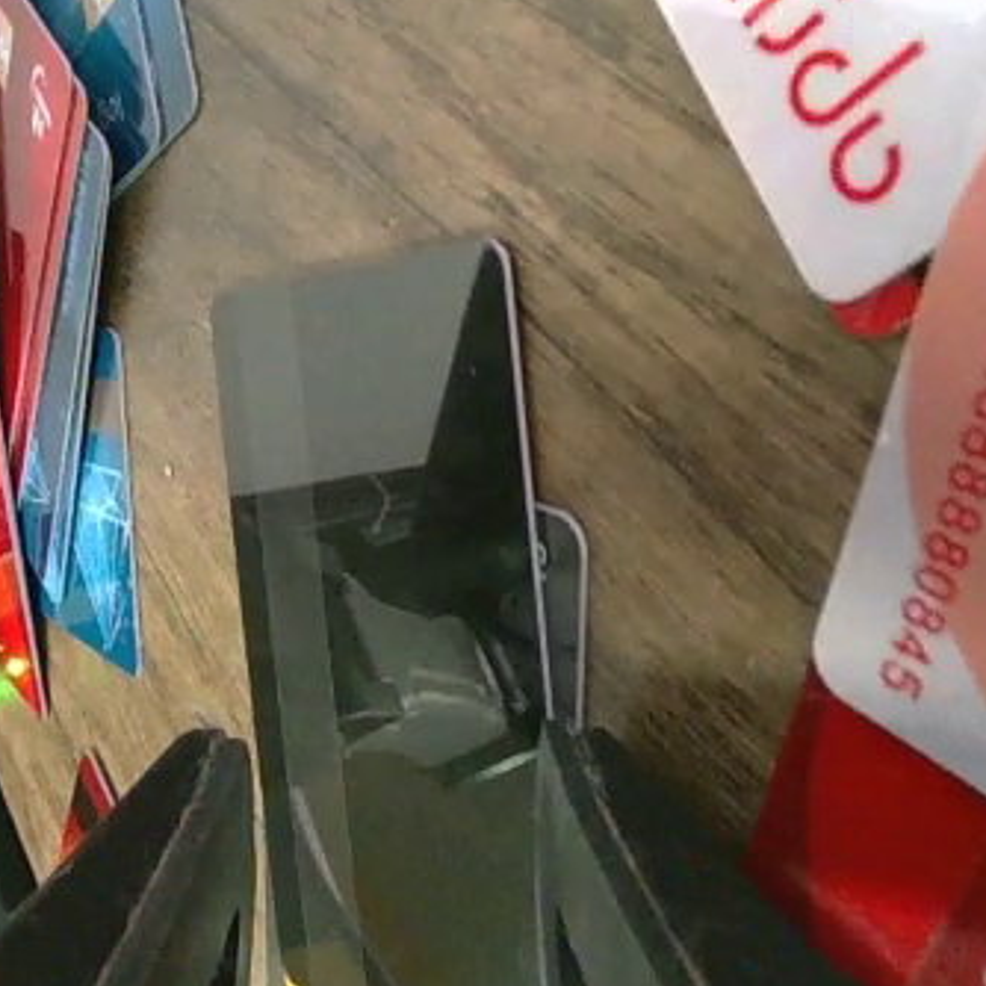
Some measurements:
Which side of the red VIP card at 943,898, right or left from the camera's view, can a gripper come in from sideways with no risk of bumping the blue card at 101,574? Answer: Right
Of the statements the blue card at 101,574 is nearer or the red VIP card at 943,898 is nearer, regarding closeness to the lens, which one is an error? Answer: The blue card is nearer
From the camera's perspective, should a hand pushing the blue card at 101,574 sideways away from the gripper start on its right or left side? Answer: Right
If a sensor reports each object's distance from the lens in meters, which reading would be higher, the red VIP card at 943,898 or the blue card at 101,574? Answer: The blue card
